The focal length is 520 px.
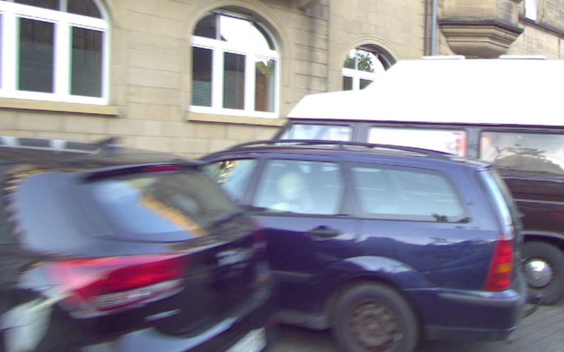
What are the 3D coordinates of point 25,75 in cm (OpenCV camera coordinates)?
(-363, -139, 763)

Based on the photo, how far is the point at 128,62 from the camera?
26.9 feet

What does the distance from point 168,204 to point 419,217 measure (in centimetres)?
277

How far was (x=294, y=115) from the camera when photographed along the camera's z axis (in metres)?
6.23

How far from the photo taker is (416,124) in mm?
5648

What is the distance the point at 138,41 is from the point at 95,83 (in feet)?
2.99

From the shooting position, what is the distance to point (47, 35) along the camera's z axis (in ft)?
42.7

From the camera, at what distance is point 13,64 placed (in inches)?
296

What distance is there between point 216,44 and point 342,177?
6222 mm

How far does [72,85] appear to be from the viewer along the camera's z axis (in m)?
8.01

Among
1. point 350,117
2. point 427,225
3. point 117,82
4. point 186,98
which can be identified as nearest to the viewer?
point 427,225

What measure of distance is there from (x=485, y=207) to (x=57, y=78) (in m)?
6.66

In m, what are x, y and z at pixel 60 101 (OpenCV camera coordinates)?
(-3.13, -1.02, 7.59)

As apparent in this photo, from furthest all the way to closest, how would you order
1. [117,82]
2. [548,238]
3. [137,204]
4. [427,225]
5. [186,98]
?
[186,98]
[117,82]
[548,238]
[427,225]
[137,204]

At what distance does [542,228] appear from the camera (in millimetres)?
5115

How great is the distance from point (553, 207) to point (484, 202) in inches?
82.9

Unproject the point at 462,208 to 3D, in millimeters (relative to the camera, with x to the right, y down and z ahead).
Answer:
(1223, 210, 3471)

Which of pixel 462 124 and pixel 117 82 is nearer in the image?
pixel 462 124

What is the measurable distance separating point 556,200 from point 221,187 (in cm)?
365

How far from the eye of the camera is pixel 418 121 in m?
5.65

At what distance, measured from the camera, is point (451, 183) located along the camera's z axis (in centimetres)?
358

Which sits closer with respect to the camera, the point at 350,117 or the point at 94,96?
the point at 350,117

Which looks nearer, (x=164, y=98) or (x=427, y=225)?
(x=427, y=225)
